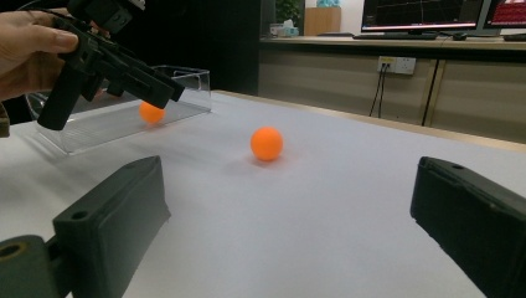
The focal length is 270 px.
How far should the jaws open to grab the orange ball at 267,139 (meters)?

About 0.036 m.

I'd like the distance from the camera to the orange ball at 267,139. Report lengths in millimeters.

About 313 mm.

